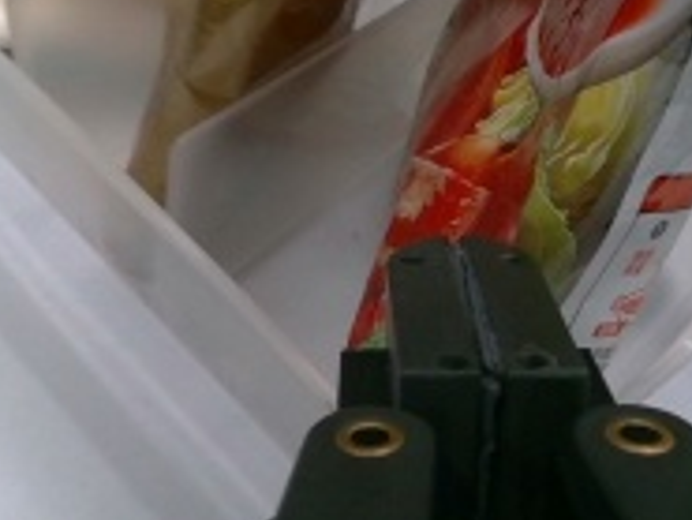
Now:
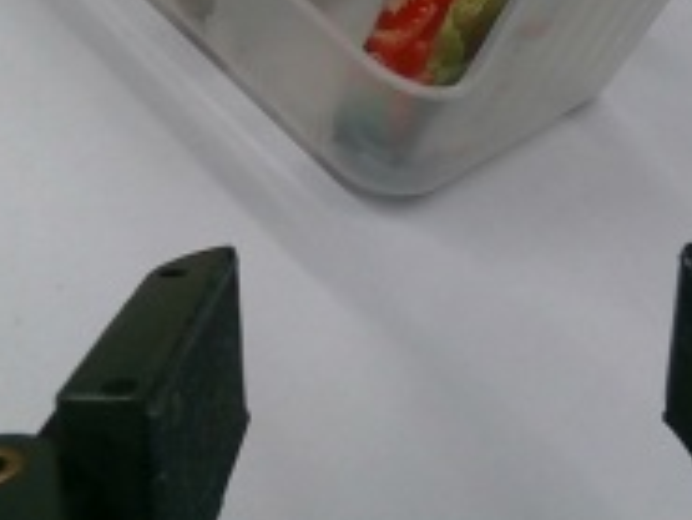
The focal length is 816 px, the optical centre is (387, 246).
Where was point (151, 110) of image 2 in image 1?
[77, 428]
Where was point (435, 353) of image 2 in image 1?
out of view
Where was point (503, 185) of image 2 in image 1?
hidden
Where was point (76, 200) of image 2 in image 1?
out of view
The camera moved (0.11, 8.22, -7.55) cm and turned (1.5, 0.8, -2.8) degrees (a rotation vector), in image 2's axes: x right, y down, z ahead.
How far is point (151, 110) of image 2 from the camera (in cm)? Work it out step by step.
Match in image 1: (77, 428)
Lens distortion: small
Without the rotation = (77, 428) rotated by (-1.5, -0.8, 2.8) degrees = (53, 436)
Shift in y = 436 − 110 = 326 px
Pixels from centre = 436 − 246 = 190 px
Depth = (focal length × move down − pixels from centre × move ahead) ÷ shift = (816 × 8.22 − 190 × (-7.55)) ÷ 326 = (6707.52 − (-1434.5)) ÷ 326 = 8142.02 ÷ 326 = 25.0 cm
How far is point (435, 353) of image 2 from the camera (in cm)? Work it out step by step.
Match in image 1: out of view, so can't triangulate
Depth by eye ≈ 21.8 cm
